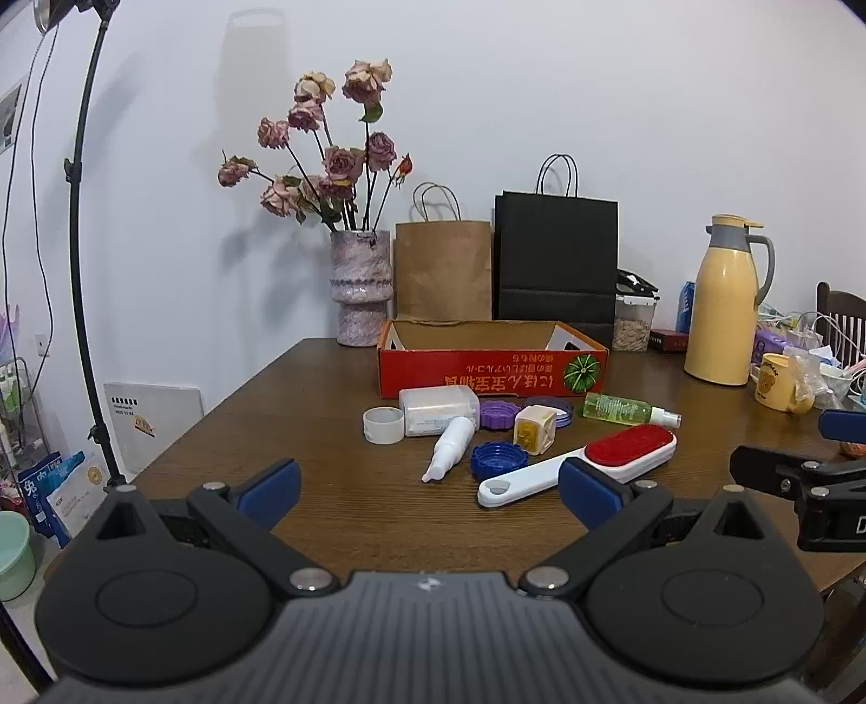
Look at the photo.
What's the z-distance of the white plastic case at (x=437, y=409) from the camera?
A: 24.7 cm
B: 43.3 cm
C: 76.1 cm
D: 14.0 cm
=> B
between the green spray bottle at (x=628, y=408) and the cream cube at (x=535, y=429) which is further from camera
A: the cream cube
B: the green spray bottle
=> B
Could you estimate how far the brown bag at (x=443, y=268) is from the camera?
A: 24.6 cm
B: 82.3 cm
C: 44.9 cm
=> B
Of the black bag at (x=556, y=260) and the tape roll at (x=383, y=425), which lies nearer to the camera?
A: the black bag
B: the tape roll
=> B
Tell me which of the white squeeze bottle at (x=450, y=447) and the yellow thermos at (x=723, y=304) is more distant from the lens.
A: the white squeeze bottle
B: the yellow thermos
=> B
